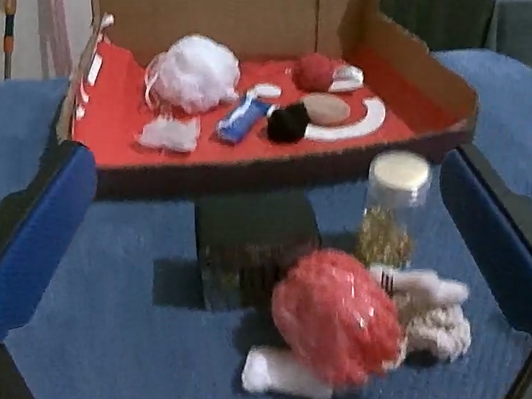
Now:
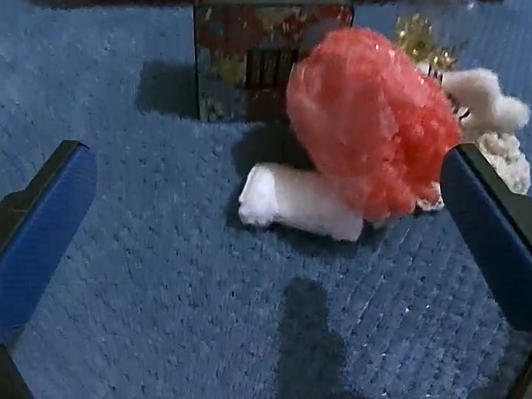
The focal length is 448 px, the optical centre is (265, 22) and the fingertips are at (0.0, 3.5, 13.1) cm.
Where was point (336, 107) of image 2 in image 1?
[307, 322]
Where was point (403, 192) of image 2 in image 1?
[358, 374]
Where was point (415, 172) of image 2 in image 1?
[367, 359]
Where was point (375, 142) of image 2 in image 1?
[335, 348]
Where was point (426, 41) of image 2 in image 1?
[386, 232]
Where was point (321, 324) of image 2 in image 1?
out of view
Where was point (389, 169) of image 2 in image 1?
[347, 361]
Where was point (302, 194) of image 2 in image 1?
[287, 371]
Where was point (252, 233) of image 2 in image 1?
[253, 397]
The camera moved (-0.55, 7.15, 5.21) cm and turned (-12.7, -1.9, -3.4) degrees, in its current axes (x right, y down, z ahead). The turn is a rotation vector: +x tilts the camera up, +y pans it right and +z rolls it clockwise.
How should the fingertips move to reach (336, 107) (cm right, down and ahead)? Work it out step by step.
Match in image 1: (307, 322)
Lens distortion: too large to triangulate
Depth by eye ≈ 15.1 cm
Right of the camera = (x - centre x) * depth / focal length = (336 - 265) * 15.1 / 448 = 2.4 cm
Down from the camera = (y - centre y) * depth / focal length = (107 - 22) * 15.1 / 448 = 2.9 cm
Offset = (right, down, depth) - fingertips = (2.4, 2.9, 15.1) - (0.0, 3.5, 13.1) = (2.4, -0.6, 2.0) cm
Would the fingertips close on that exact spot? no
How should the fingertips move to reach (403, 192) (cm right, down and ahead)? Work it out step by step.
Match in image 1: (358, 374)
Lens distortion: too large to triangulate
Depth by eye ≈ 13.6 cm
Right of the camera ≈ 4.6 cm
Down from the camera ≈ 5.6 cm
Offset = (right, down, depth) - fingertips = (4.6, 5.6, 13.6) - (0.0, 3.5, 13.1) = (4.6, 2.1, 0.5) cm
Would the fingertips close on that exact spot? no
